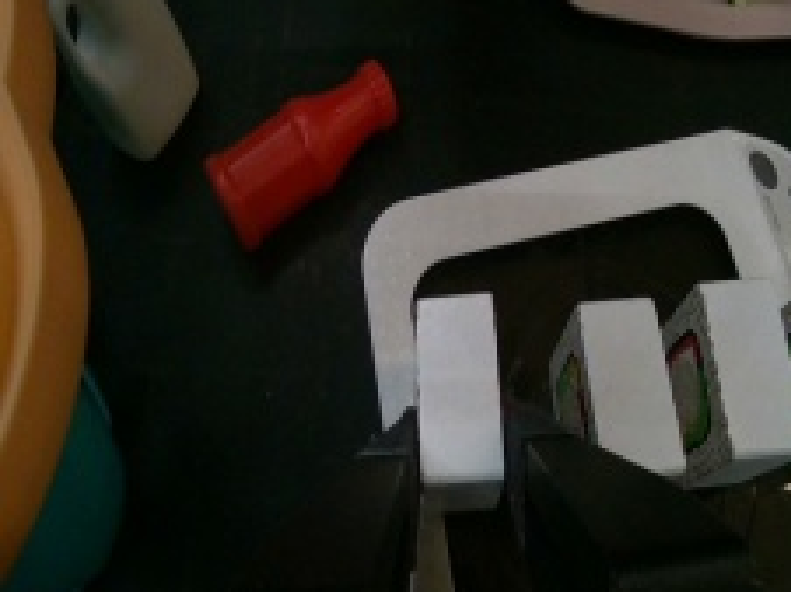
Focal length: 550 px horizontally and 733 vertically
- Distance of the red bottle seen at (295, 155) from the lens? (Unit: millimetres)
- 201 millimetres.
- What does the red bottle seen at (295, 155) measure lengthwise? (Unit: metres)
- 0.071 metres.
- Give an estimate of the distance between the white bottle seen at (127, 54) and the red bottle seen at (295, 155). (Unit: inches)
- 2.6 inches.
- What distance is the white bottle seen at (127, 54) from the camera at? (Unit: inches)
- 7.8 inches.
